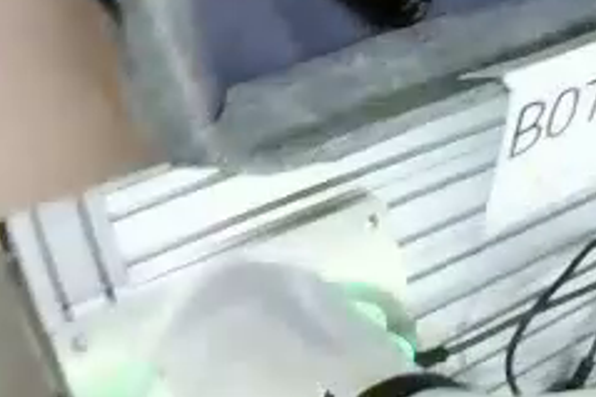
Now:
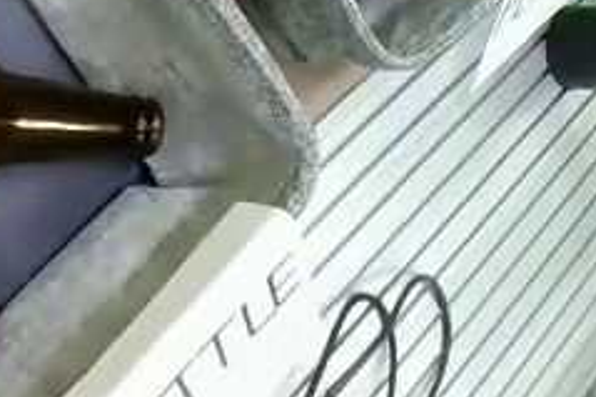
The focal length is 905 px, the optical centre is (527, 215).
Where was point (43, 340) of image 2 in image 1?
[461, 48]
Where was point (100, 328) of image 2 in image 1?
[516, 56]
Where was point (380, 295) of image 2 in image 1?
out of view
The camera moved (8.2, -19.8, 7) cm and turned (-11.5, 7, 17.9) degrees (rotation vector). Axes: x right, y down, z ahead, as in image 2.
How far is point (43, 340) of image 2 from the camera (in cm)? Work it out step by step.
Same point in image 1: (461, 48)
Lens distortion: too large to triangulate
Estimated depth ≈ 34.1 cm
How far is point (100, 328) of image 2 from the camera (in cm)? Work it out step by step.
Same point in image 1: (516, 56)
Lens distortion: too large to triangulate
Estimated depth ≈ 34.7 cm
